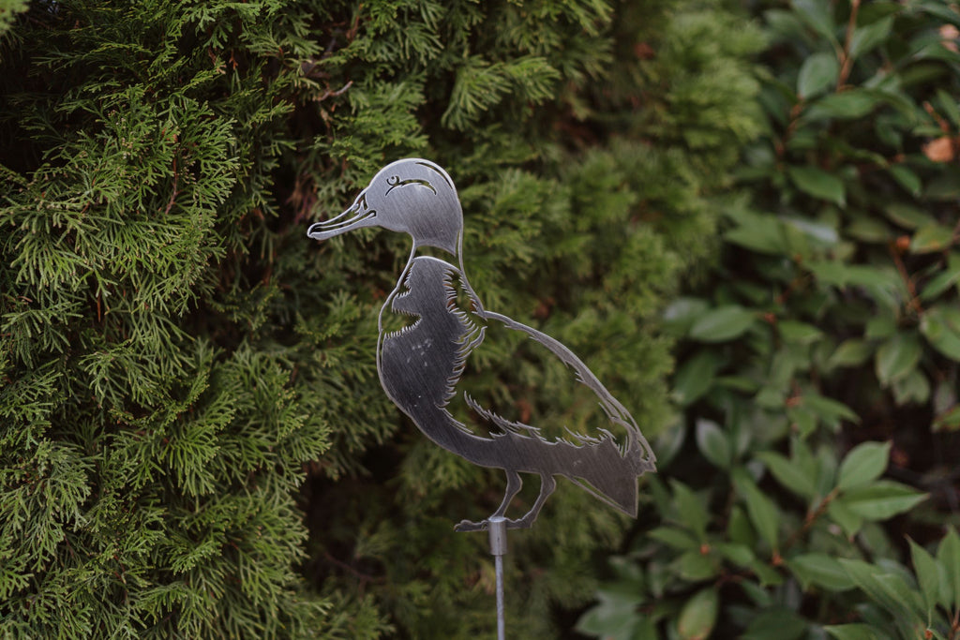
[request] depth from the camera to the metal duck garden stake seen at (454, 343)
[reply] 644 mm.
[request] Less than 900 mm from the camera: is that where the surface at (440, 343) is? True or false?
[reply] True.
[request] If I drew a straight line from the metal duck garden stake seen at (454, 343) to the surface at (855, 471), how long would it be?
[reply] 432 mm.
